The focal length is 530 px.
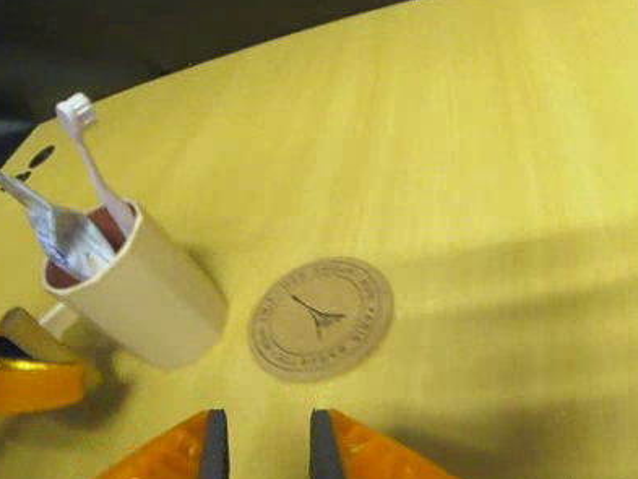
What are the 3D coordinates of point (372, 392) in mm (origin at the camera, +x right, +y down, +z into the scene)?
(28, 84, 245)

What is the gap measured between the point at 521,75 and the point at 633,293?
0.222 metres

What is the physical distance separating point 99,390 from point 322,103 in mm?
328

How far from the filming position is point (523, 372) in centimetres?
21.7

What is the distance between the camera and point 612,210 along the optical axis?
9.81 inches

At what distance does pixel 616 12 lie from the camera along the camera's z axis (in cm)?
35.5

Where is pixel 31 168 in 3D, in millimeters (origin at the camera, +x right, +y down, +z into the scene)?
(-418, -113, 674)

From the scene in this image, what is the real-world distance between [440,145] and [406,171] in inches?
1.30

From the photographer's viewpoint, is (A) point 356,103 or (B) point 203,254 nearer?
(B) point 203,254

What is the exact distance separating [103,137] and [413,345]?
538mm

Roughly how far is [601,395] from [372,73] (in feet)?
1.207

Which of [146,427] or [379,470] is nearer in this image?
[379,470]

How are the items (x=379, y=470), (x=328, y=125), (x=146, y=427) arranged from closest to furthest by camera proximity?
(x=379, y=470)
(x=146, y=427)
(x=328, y=125)

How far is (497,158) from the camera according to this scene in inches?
12.41

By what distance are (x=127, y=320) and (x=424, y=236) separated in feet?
0.577

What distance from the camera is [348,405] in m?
0.244

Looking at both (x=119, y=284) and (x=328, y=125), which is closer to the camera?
(x=119, y=284)

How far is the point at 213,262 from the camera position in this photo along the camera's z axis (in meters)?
0.369

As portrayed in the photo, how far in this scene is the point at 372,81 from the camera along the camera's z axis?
444mm

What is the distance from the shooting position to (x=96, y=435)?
11.46 inches

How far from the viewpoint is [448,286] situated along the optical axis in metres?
0.269

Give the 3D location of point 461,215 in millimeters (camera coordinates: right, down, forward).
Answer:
(84, -15, 299)

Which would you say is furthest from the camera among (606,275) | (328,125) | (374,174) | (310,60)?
(310,60)
